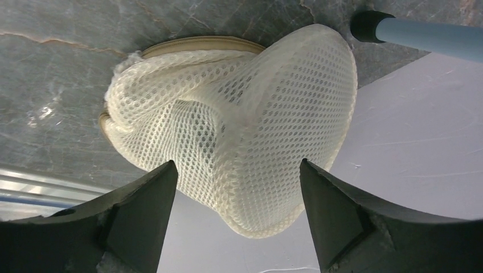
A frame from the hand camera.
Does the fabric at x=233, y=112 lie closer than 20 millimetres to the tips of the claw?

No

